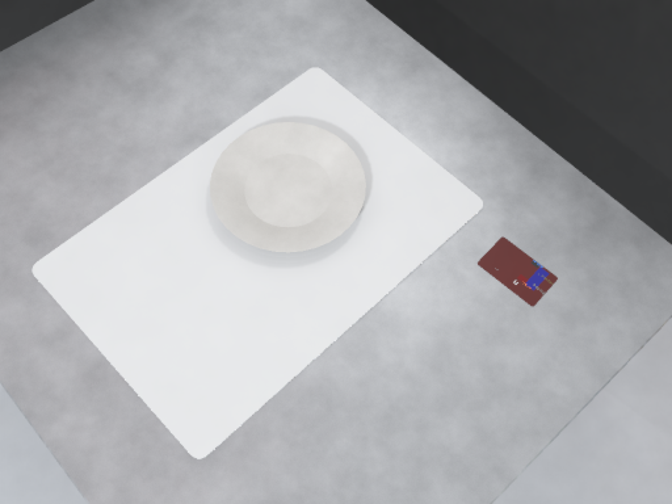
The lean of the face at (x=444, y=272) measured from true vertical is 90 deg.
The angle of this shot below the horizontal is 61 deg.
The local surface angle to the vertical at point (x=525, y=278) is 90 deg.
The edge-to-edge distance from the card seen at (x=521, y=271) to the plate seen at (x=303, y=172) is 15.8 centimeters.
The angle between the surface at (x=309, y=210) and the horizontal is 0 deg.
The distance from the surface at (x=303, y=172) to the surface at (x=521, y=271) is 30.3 centimeters.
